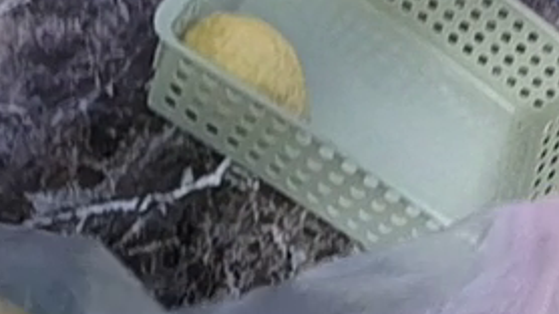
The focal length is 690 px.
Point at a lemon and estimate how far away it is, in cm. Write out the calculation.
Pixel: (238, 43)
Endpoints: (202, 19), (304, 84)
Apparent span = sqrt((304 - 202)^2 + (84 - 19)^2) = 121 px
Physical span ≈ 7.0 cm
Distance = focal length * physical span / apparent span = 690 * 7.0 / 121 = 39.9 cm
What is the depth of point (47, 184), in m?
0.395
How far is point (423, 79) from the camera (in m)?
0.502
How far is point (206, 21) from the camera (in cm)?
40.0
